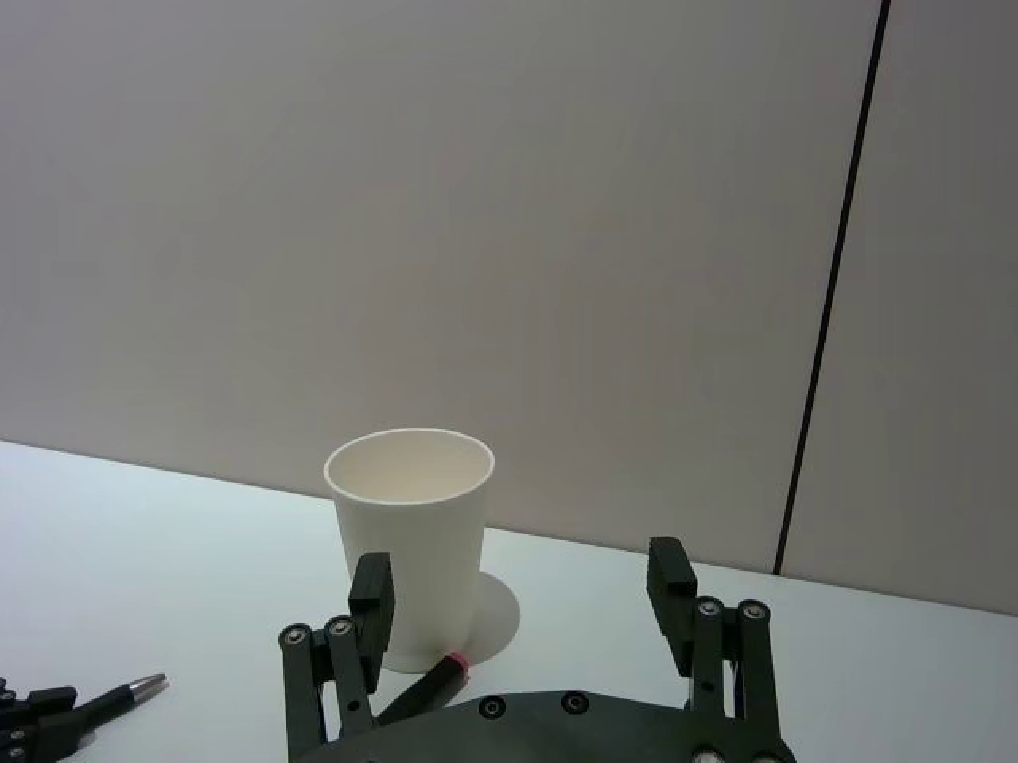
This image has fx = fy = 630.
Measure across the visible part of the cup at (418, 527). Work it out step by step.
Physical size ≈ 12.9 cm
Endpoints: (402, 429), (440, 656)
Size in pixels = √((440 − 402)² + (656 − 429)²) = 230 px
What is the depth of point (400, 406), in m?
0.47
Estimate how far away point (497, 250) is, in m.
0.41
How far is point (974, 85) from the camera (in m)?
0.30
